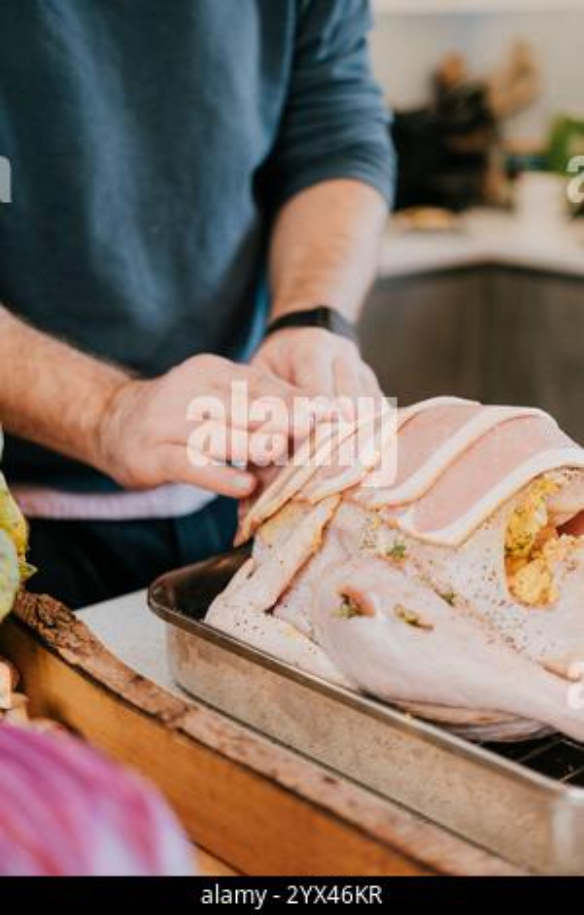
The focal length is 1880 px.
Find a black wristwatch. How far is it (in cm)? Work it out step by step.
Pixel: (316, 320)
Edge pixels: (271, 322), (355, 328)
Apparent span = √((355 - 271)² + (328 - 322)²) = 84 px
Physical span ≈ 6.5 cm
Depth = focal length × physical span / apparent span = 1880 × 6.5 / 84 = 145.5 cm
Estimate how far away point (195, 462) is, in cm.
126.8
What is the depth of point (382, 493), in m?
1.157
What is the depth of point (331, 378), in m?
1.349
